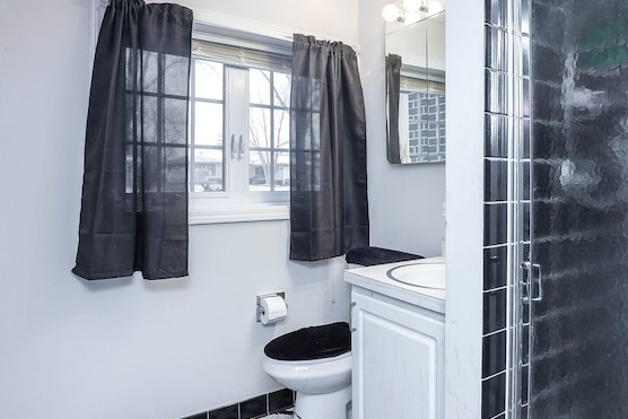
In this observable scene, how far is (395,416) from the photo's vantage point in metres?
1.30

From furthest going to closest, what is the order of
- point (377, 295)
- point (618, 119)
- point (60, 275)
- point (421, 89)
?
1. point (421, 89)
2. point (60, 275)
3. point (377, 295)
4. point (618, 119)

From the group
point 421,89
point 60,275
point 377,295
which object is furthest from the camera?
point 421,89

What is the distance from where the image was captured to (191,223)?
74.5 inches

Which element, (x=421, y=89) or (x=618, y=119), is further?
(x=421, y=89)

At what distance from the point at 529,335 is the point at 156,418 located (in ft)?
5.27

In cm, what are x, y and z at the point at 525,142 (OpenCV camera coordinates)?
(53, -17, 101)

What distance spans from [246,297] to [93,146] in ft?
3.16

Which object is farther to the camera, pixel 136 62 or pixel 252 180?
pixel 252 180

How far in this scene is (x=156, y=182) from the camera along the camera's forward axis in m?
1.74

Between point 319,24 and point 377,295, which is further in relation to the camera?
point 319,24

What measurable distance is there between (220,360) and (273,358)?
0.43 metres

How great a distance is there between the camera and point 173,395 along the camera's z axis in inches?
75.0

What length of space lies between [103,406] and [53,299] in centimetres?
49

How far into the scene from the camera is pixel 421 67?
1960 millimetres

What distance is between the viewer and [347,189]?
2.25m

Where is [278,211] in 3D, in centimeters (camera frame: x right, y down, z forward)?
(-18, 1, 213)

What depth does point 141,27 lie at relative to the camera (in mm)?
1702

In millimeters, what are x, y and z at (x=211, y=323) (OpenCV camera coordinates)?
(-479, 536, 1983)

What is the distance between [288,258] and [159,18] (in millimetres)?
1251

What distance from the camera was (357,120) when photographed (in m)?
2.25

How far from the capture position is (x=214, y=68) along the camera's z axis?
6.64 feet

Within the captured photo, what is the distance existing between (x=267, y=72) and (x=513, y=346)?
5.65ft
